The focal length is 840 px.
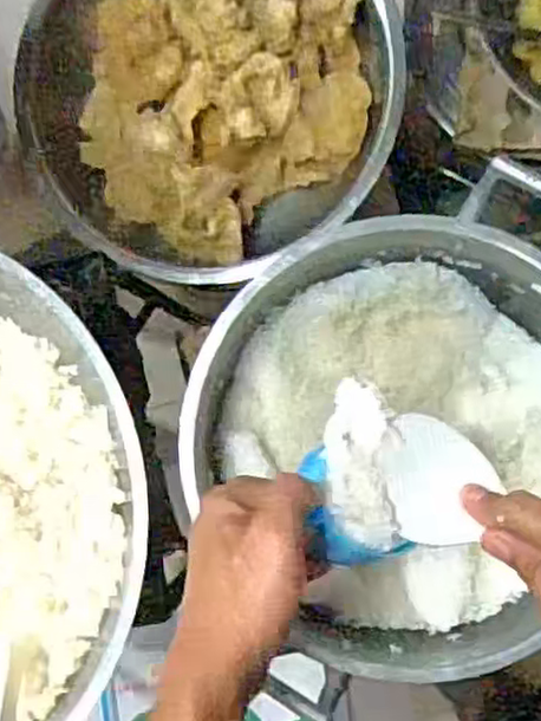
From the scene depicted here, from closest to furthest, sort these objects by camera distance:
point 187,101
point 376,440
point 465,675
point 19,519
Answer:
1. point 376,440
2. point 465,675
3. point 19,519
4. point 187,101

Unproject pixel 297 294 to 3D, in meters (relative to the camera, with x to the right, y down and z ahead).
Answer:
(0.021, -0.052, 0.668)

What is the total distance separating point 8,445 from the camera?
2.210ft

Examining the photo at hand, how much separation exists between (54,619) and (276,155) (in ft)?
1.839

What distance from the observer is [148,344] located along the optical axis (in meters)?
1.025

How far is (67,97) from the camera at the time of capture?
960 millimetres

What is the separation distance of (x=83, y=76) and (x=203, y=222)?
0.722 ft

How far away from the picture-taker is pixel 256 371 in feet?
2.184

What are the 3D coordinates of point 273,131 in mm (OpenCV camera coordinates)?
(3, -250, 933)

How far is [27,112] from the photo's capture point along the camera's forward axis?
94.3 centimetres

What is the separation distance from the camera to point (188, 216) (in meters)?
0.926

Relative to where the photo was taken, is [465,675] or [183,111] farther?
[183,111]

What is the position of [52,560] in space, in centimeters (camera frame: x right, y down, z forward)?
(-17.3, 15.9, 65.1)

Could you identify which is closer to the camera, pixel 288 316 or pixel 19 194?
pixel 288 316

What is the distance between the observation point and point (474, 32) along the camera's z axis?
0.961 meters

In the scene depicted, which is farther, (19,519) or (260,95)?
(260,95)

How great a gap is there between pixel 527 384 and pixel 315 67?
0.467m

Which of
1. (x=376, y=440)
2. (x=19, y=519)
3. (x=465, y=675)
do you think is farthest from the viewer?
(x=19, y=519)

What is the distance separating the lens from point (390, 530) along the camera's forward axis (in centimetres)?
45.4

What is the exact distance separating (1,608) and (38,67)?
23.47 inches

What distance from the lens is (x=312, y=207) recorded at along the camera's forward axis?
3.273 ft

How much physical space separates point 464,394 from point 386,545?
0.263 metres

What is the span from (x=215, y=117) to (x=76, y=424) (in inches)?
16.17
